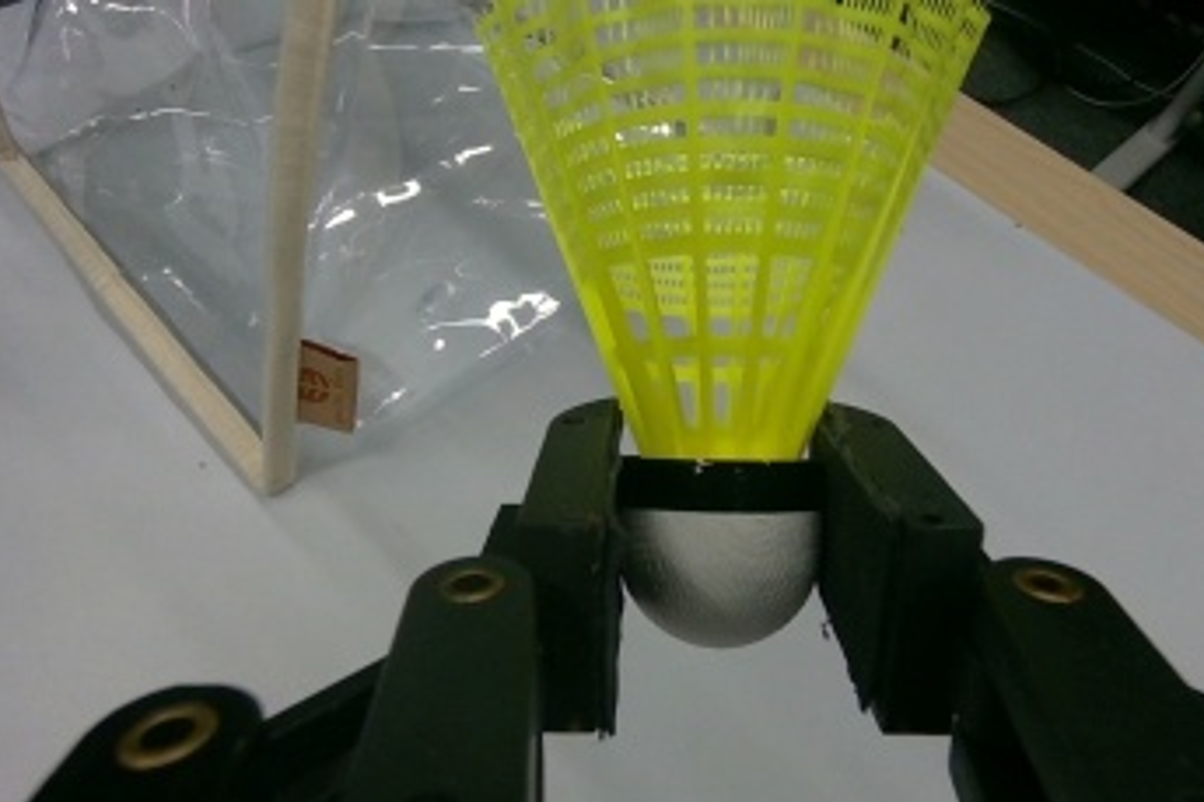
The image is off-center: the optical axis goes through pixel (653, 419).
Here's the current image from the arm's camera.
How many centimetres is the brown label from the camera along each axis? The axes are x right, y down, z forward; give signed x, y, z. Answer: (-9.6, -1.6, 22.4)
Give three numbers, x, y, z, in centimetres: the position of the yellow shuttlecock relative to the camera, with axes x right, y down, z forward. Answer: (0.8, -3.1, 8.0)
